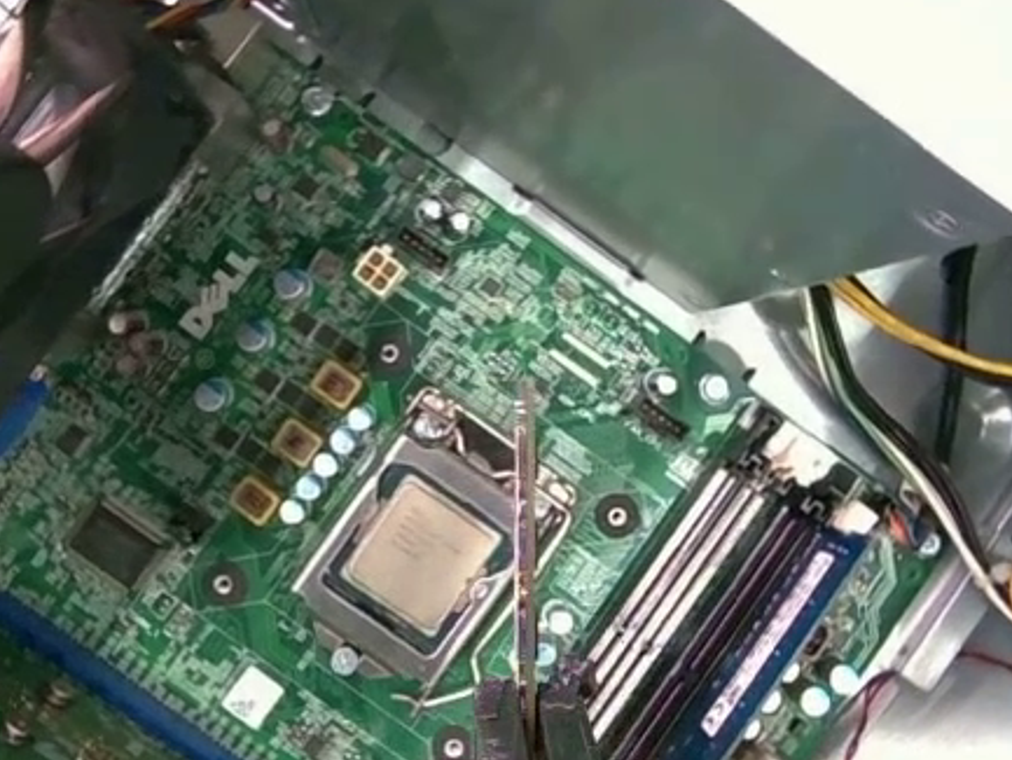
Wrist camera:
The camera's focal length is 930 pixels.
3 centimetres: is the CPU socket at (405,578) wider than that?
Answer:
Yes
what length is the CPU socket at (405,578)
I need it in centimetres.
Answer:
6.6 centimetres
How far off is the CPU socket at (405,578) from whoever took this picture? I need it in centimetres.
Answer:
24.0 centimetres
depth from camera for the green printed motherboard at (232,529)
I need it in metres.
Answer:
0.245 metres
